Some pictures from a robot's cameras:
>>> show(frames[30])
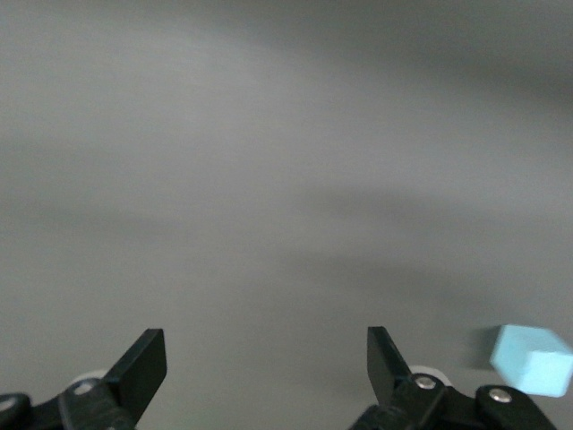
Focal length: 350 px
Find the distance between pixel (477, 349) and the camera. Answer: 0.479 m
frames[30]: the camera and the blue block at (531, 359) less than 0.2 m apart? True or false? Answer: False
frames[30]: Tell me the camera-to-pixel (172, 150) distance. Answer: 0.427 m
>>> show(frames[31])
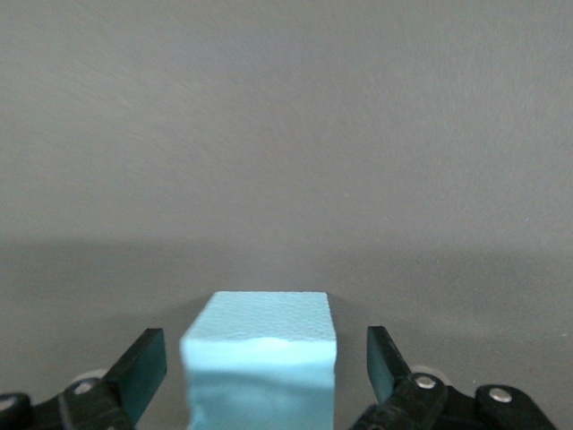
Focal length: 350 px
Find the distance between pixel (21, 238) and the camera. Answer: 0.177 m
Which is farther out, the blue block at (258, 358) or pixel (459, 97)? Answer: Pixel (459, 97)
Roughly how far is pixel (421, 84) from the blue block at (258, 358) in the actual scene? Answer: 0.143 m
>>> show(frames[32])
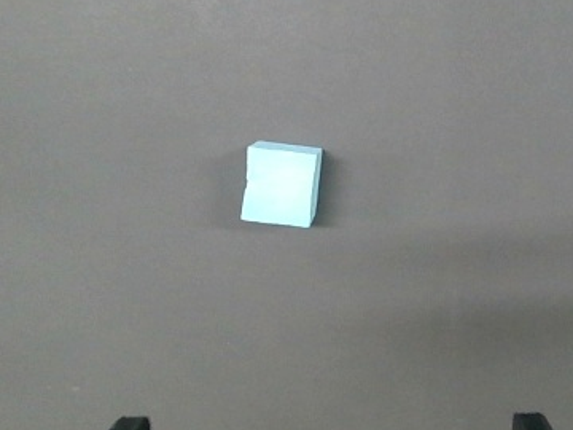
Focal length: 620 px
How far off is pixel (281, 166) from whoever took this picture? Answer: 0.516 m
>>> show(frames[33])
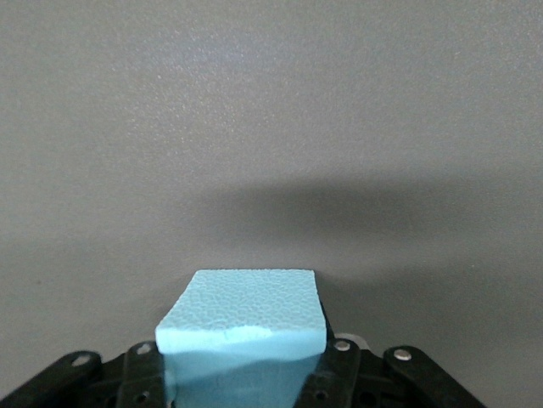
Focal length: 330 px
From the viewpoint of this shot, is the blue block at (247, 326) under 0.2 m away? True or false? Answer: True
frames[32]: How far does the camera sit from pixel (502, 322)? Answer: 0.572 m
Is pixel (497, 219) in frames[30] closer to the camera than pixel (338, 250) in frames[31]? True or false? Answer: False
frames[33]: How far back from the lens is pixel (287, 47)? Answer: 0.139 m
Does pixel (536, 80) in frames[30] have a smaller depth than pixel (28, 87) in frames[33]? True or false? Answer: False
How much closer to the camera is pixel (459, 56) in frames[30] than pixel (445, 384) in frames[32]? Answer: 0.209 m
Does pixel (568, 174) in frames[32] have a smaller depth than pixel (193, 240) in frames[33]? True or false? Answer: False
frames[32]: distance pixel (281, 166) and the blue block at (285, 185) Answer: 0.016 m
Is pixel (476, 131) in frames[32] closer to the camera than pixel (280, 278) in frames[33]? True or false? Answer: False
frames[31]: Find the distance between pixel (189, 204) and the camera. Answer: 0.173 m
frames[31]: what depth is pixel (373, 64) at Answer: 0.165 m
